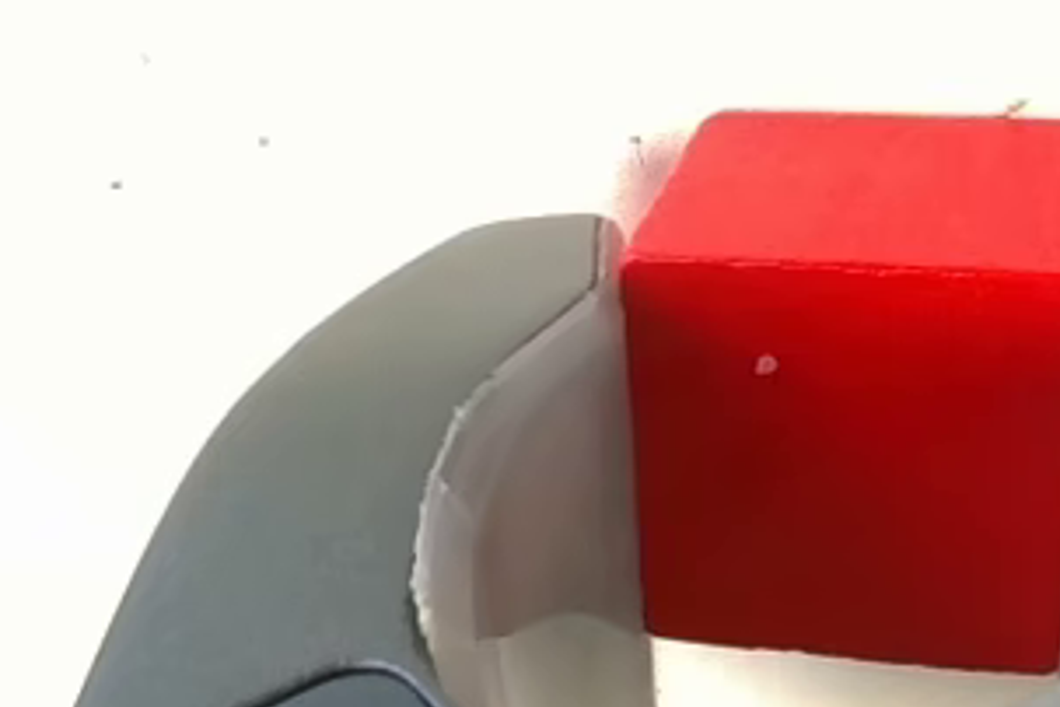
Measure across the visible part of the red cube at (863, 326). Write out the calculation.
Physical size: about 5.3 cm
Opposite edges: (854, 655), (870, 116)
Apparent size = sqrt((870 - 854)^2 + (655 - 116)^2) = 539 px
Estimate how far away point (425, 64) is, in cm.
15.7
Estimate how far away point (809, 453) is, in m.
0.117
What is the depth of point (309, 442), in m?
0.091
